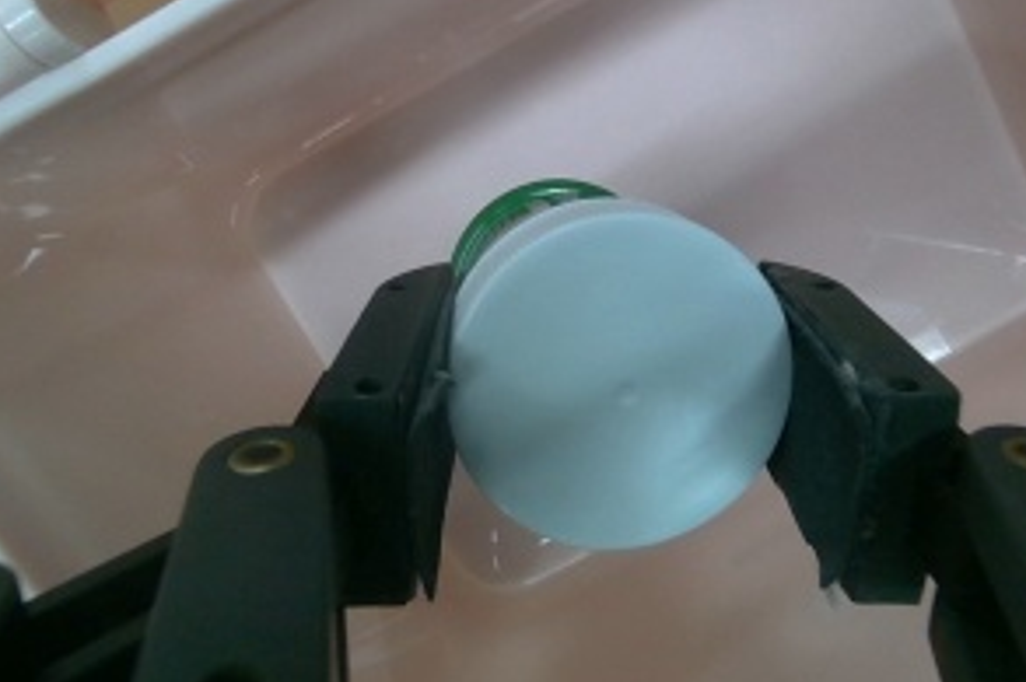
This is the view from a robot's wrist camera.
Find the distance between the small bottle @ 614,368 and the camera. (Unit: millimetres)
89 mm
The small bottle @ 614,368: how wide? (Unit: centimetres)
4.1 cm
